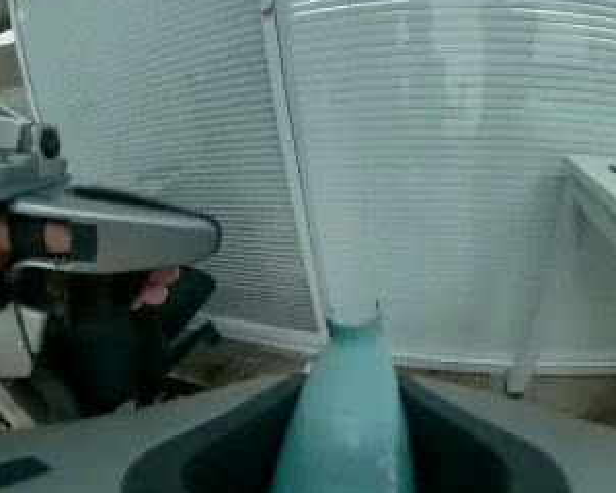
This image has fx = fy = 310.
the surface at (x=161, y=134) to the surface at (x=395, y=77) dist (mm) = 692
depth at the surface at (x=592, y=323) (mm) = 684
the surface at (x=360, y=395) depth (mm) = 92
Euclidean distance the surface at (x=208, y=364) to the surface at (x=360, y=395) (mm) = 1253
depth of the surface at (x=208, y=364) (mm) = 1195
